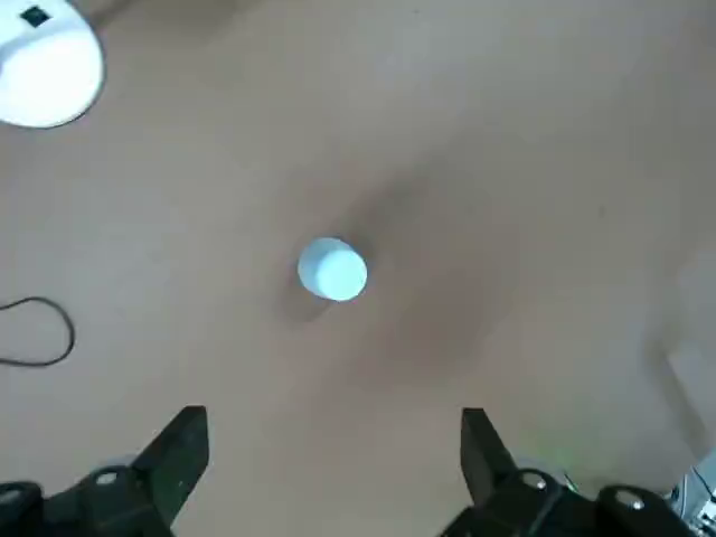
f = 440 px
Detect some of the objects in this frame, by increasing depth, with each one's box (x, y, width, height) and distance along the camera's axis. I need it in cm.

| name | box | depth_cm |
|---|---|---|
| white round object | [0, 0, 104, 128] | 43.8 |
| white round object | [298, 237, 70, 65] | 46.9 |
| black cable | [0, 296, 76, 72] | 48.2 |

